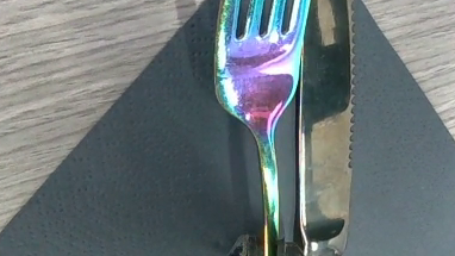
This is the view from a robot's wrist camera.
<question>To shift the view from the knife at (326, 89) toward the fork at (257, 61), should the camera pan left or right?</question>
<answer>left</answer>
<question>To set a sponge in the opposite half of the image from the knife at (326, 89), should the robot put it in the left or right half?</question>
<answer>left</answer>
